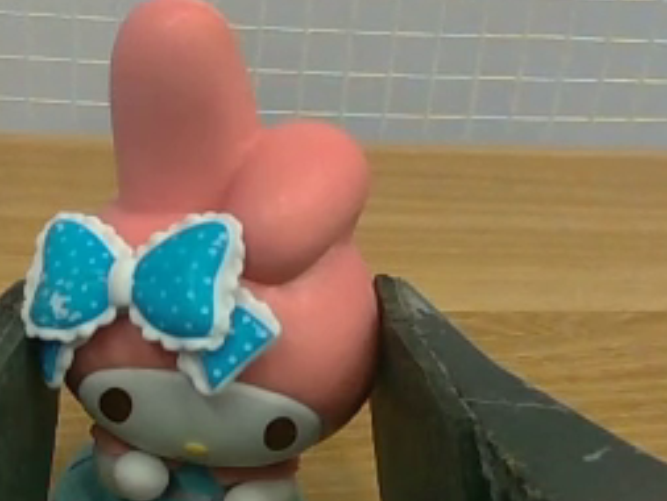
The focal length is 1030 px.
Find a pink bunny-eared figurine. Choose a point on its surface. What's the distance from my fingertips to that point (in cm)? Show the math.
Where the fingertips would meet: at (212, 306), depth ≈ 14.9 cm
Pink bunny-eared figurine: at (206, 315), depth ≈ 11.1 cm
Forward = object depth - fingertip depth = 11.1 - 14.9 = -3.8 cm
Right of the fingertips ≈ -0.1 cm
Down from the fingertips ≈ -0.4 cm
Total distance = √(forward² + right² + down²) = √((-3.8)² + (-0.1)² + (-0.4)²) = 3.8 cm
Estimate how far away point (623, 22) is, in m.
0.653
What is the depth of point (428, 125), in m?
0.624
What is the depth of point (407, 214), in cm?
26.2
